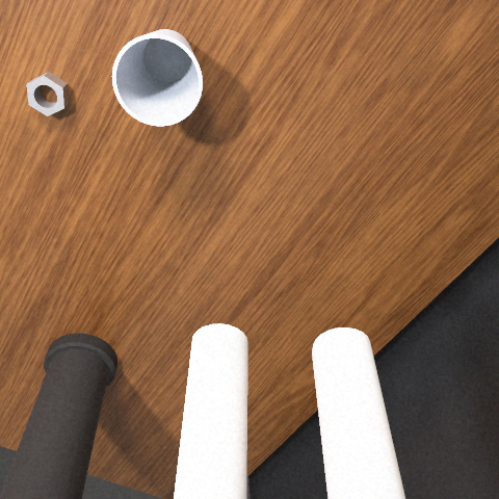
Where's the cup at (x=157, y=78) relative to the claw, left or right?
Left
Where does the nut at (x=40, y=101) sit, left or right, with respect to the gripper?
Left
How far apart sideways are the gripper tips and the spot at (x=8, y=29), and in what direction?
22.0 centimetres to the left
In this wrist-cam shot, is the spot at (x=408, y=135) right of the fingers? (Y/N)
Y
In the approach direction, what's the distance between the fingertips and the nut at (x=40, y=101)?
35.4 centimetres
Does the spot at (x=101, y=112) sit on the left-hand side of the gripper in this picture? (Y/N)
Y
